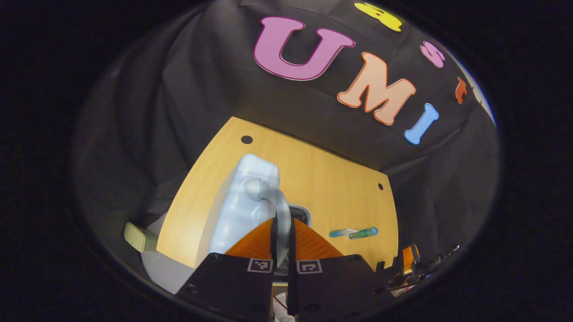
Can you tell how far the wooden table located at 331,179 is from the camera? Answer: 0.658 metres.
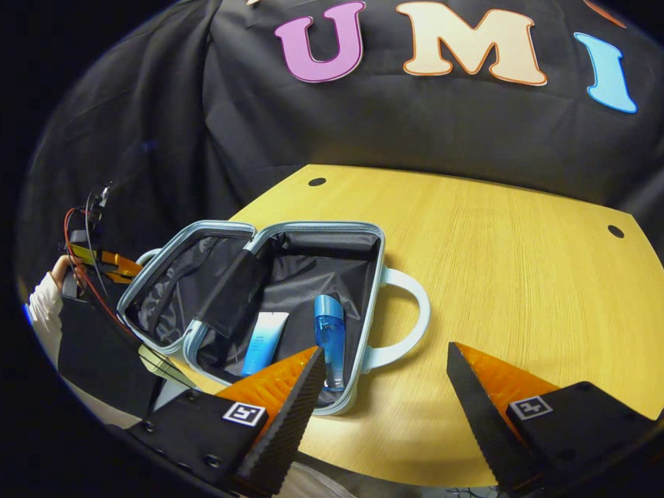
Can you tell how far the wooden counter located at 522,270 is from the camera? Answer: 0.329 metres.
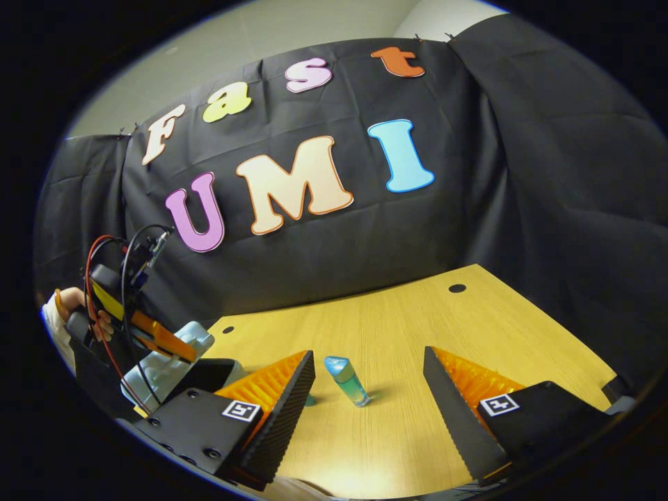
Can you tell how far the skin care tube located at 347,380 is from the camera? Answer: 0.258 metres.
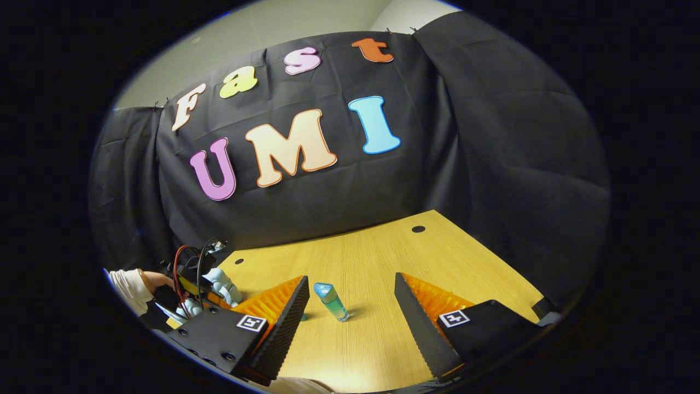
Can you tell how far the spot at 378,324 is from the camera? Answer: 0.300 metres.
